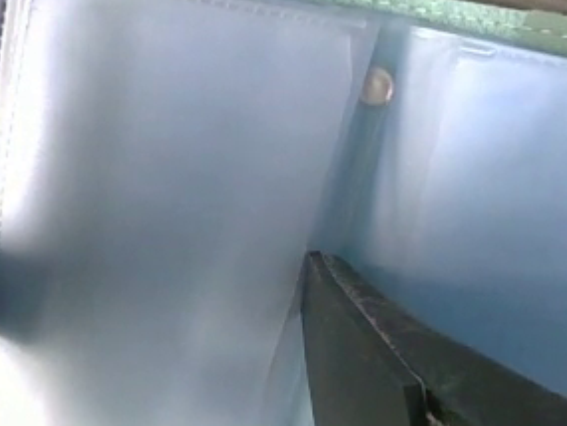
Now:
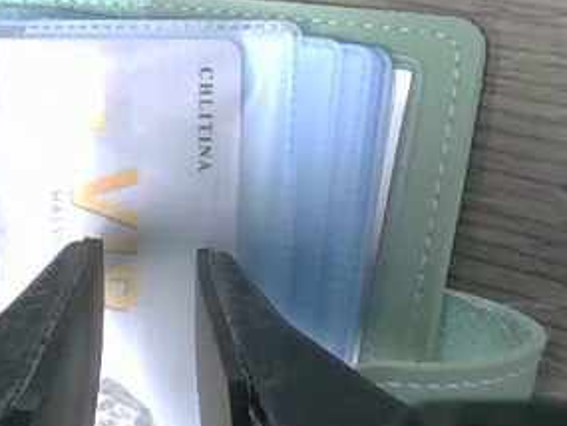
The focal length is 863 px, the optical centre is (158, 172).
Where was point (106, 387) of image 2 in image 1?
out of view
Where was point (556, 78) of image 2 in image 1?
out of view
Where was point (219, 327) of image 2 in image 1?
on the gripper
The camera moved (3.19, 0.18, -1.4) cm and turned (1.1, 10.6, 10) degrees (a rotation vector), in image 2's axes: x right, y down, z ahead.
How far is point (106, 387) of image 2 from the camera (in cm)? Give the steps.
Same point in image 1: out of view, so can't triangulate
Depth by eye ≈ 16.5 cm
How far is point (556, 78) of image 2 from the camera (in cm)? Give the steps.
Same point in image 1: out of view, so can't triangulate
Depth by eye ≈ 12.5 cm
